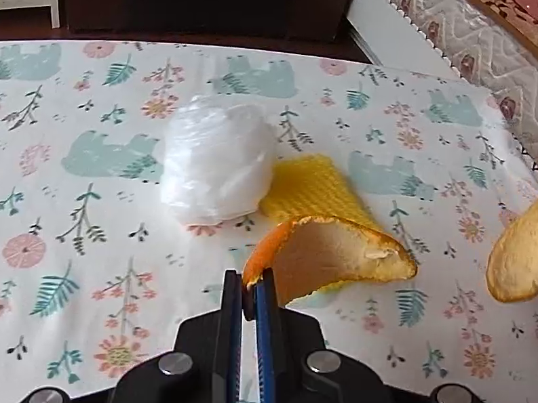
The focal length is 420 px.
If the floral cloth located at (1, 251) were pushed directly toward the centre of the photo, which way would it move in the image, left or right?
Right

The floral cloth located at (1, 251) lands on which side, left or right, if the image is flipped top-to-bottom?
Left

